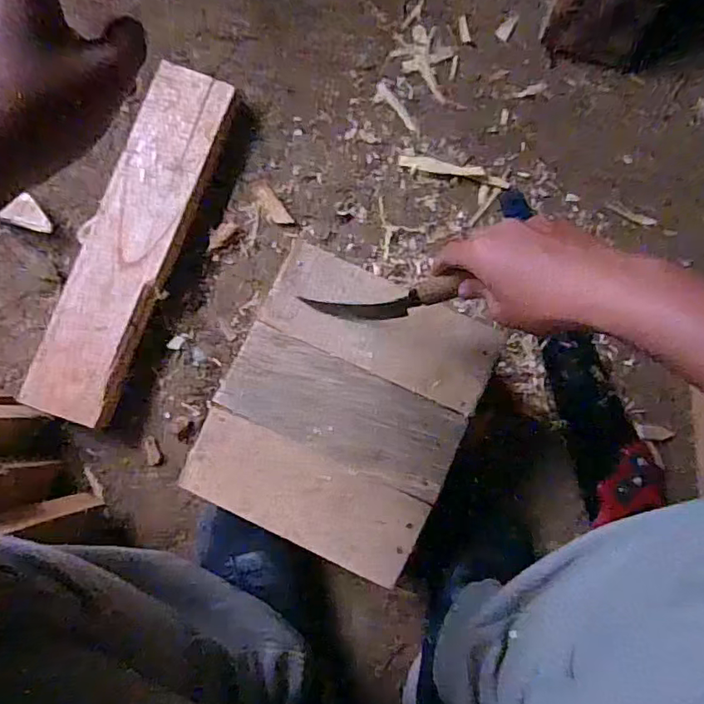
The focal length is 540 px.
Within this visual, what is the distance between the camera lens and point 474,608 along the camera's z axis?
1.650 feet

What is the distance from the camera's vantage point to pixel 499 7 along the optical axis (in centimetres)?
70.0

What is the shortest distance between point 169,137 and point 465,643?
2.035 feet

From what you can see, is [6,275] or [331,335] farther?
[6,275]

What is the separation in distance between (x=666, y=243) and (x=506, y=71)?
0.290 metres

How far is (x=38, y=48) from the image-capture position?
24.8 cm

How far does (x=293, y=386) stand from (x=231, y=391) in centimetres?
6.1

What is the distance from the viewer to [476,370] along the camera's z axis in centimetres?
52.7

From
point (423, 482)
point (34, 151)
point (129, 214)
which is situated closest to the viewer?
point (34, 151)

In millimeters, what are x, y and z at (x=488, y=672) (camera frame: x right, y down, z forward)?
(122, 287, 469)

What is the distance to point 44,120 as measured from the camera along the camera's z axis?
25.3cm

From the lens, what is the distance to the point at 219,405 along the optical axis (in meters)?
0.535

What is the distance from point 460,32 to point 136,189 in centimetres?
44.2

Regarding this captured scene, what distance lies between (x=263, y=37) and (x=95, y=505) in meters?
0.590

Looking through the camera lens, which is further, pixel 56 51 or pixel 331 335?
pixel 331 335

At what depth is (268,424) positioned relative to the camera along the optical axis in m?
0.538

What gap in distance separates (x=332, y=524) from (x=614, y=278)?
340 mm

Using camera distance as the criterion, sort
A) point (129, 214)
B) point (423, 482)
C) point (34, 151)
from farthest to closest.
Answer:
point (129, 214)
point (423, 482)
point (34, 151)

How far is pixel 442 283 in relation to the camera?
464 mm

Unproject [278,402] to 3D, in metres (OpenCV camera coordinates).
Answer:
(-0.073, 0.051, 0.539)

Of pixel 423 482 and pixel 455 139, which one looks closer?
pixel 423 482

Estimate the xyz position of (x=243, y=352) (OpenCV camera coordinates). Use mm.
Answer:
(-107, 1, 539)

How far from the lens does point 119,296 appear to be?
61.8 cm
